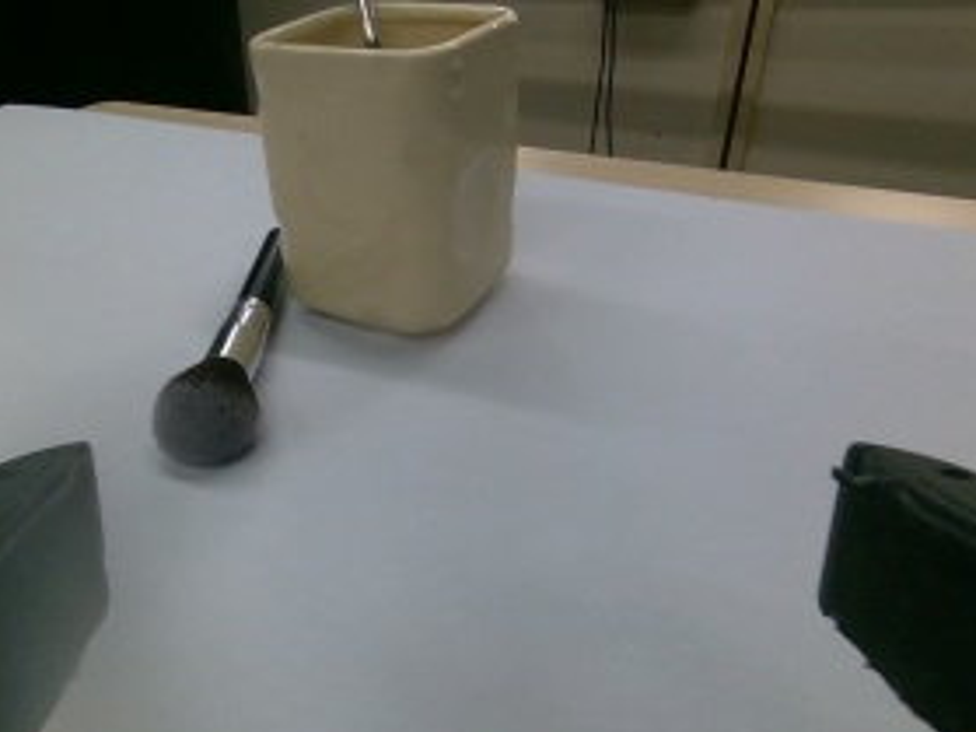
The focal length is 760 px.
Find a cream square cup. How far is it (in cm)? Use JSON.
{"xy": [393, 162], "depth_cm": 25.9}
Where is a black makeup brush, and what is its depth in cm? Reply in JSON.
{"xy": [225, 366], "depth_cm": 25.7}
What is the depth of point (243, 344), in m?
0.282
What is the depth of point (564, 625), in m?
0.195
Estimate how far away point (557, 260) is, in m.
0.357
